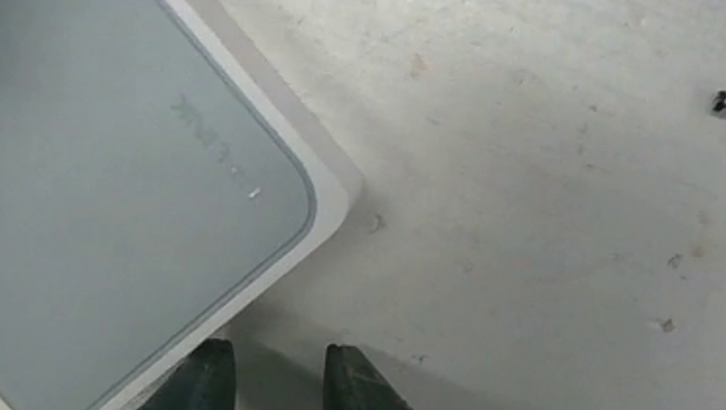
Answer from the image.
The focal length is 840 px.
[request] Tell me the distance from the camera to the point at x=614, y=316. Give it in centimetres. Digits only.
[reply] 14.4
[request] Please compare the point at x=39, y=93 and the point at x=574, y=345 and say which is nearer to the camera.
[reply] point at x=39, y=93
[request] What distance separates the point at x=273, y=113 from the camera, in centimetres? Digits only.
[reply] 12.2
[request] Camera distance of the point at x=453, y=352, in centimetres? Digits only.
[reply] 14.7
[request] What depth would a depth sensor at the camera report for the point at x=705, y=72, in centimetres? Digits only.
[reply] 13.7
[request] Estimate the distance between the camera and the point at x=90, y=246. Give it in centimetres. Digits only.
[reply] 12.7
[request] Could you tell me how far apart the point at x=273, y=113 and the point at x=39, y=93 really are, in centimetres? Digits only.
[reply] 3.6
